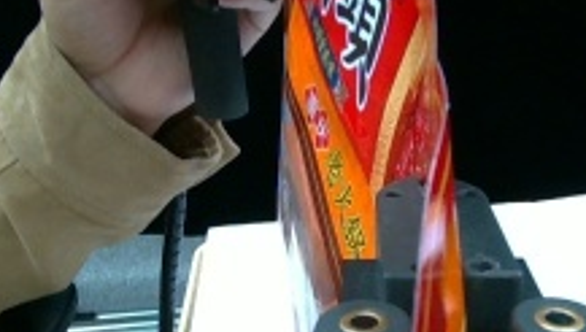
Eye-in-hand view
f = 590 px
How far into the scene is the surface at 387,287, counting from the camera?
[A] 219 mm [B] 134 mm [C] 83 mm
[C]
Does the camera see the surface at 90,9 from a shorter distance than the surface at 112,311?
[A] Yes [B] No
[A]
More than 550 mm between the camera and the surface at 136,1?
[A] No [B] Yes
[A]
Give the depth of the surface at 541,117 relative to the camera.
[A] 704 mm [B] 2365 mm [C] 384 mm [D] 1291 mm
[D]
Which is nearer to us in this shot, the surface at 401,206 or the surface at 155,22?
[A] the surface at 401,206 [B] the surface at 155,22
[A]
